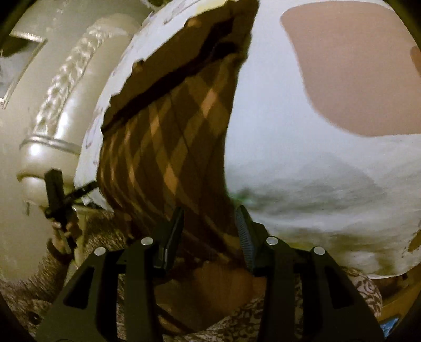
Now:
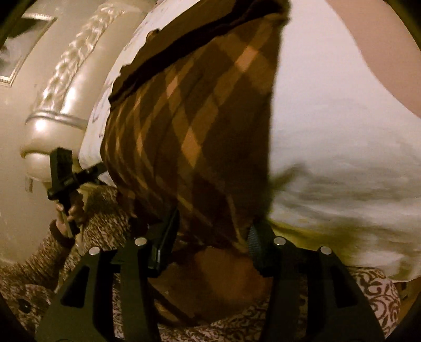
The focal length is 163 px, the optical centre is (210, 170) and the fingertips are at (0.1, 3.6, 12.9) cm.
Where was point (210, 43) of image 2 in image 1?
[183, 83]
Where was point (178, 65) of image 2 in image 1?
[158, 104]
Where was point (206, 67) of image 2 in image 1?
[179, 110]
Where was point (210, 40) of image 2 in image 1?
[183, 80]
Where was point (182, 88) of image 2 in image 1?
[162, 127]
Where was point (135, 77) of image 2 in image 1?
[124, 111]
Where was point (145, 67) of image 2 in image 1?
[132, 104]
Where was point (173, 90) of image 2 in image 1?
[156, 130]
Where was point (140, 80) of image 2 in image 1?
[128, 115]
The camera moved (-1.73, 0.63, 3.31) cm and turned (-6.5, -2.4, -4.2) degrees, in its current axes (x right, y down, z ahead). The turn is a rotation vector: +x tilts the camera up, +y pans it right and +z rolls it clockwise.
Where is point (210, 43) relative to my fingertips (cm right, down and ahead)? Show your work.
Same point in image 1: (183, 83)
Lens distortion: too large to triangulate
Estimated depth ≈ 12.5 cm
Right of the camera ≈ 0.0 cm
Down from the camera ≈ -12.6 cm
Offset = (right, down, depth) - fingertips = (0.0, -12.6, 12.5) - (0.1, 3.6, 12.9) = (-0.1, -16.2, -0.4) cm
Between the fingers? no
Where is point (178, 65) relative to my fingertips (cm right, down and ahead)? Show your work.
Same point in image 1: (158, 104)
Lens distortion: too large to triangulate
Estimated depth ≈ 15.5 cm
Right of the camera ≈ -3.6 cm
Down from the camera ≈ -12.0 cm
Offset = (right, down, depth) - fingertips = (-3.6, -12.0, 15.5) - (0.1, 3.6, 12.9) = (-3.7, -15.6, 2.6) cm
Between the fingers? no
